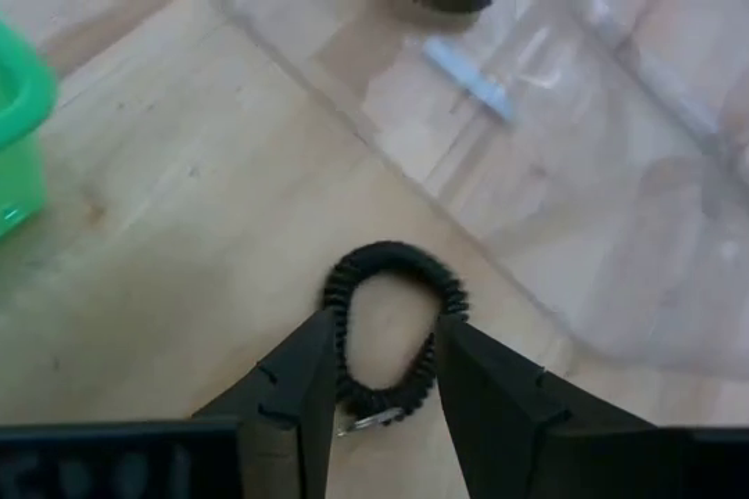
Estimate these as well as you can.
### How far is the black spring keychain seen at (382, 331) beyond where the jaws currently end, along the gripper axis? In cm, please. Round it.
3 cm.

